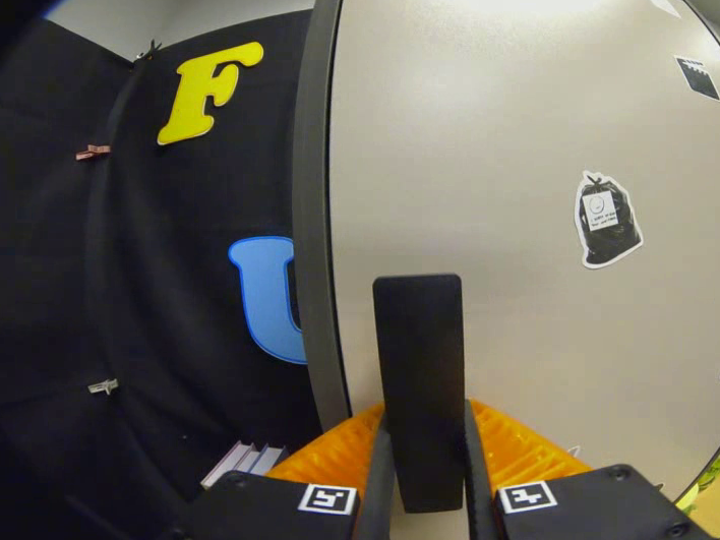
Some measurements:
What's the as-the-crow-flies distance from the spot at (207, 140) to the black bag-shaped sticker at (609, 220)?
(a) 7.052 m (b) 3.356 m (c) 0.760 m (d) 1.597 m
c

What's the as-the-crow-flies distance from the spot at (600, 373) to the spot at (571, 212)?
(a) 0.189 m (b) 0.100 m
b

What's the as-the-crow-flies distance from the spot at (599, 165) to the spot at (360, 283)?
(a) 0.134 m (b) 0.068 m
a

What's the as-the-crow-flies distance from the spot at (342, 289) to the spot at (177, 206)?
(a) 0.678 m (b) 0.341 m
a

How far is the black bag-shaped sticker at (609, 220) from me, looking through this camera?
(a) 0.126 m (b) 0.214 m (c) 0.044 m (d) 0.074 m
a

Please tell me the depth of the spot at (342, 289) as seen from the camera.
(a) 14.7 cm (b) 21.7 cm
a

